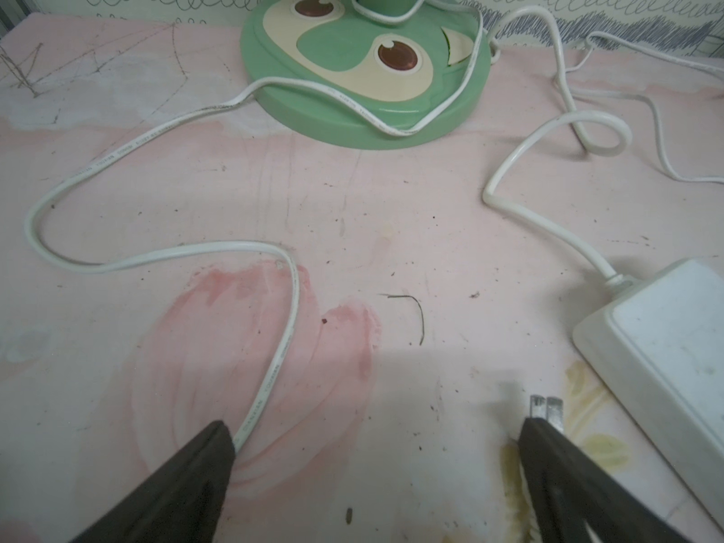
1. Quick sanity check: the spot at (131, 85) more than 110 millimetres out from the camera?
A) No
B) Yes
B
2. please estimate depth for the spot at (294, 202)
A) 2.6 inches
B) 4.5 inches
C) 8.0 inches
C
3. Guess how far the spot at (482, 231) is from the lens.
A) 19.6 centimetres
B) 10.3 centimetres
A
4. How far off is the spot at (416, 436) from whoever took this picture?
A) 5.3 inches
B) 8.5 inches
A
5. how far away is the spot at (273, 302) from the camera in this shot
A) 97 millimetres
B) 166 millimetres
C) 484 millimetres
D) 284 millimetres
B
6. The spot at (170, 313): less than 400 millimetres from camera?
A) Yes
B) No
A
